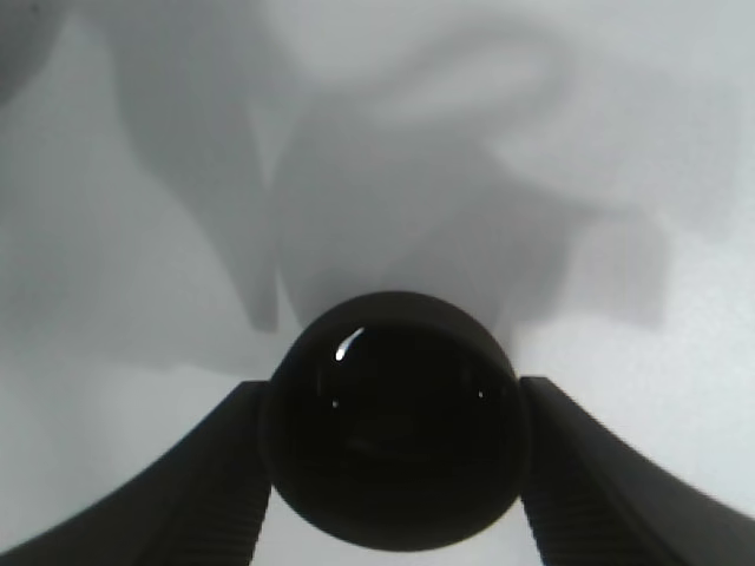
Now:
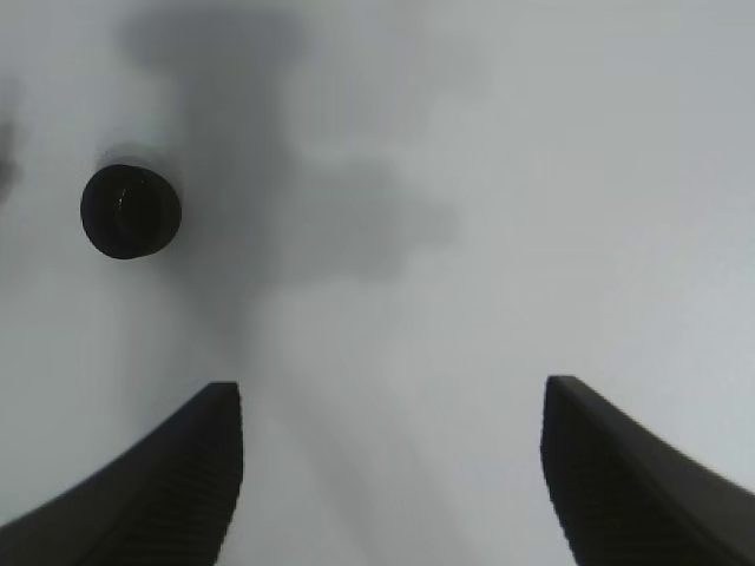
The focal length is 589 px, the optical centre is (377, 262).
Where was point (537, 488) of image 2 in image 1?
on the gripper
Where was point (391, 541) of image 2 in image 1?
out of view
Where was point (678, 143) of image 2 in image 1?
out of view
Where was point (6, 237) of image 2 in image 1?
[41, 309]
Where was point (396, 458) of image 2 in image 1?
out of view
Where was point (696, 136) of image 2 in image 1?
out of view
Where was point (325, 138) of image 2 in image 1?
out of view
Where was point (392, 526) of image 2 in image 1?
out of view
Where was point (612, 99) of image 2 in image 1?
out of view
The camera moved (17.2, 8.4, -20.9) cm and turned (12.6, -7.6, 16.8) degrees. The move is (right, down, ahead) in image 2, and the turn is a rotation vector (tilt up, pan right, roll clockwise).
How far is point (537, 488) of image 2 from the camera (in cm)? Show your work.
In image 1: it moves with the camera, so can't triangulate
Depth by eye ≈ 9.4 cm
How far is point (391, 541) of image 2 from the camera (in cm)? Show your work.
In image 1: out of view, so can't triangulate
Depth by eye ≈ 33.4 cm
